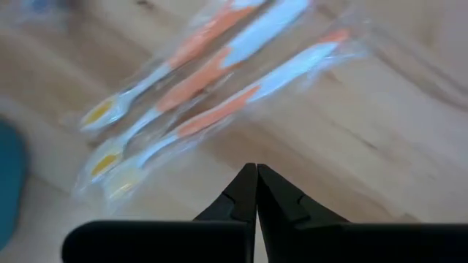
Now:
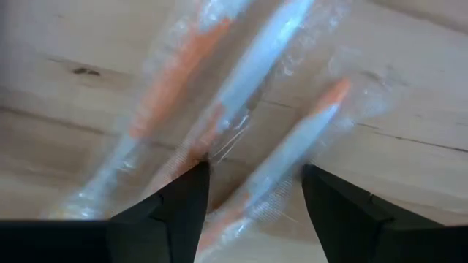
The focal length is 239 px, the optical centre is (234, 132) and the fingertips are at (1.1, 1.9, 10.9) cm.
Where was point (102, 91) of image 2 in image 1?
[151, 20]
